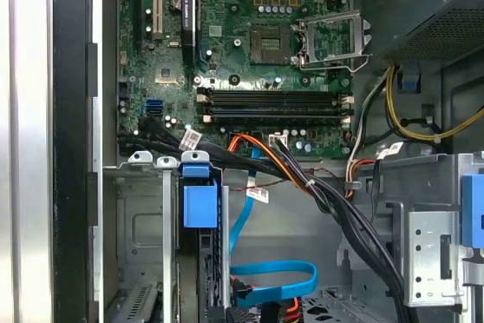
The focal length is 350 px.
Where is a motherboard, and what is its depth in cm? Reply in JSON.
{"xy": [212, 51], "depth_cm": 35.7}
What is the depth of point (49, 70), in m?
0.368
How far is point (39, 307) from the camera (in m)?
0.365
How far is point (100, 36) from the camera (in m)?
0.203
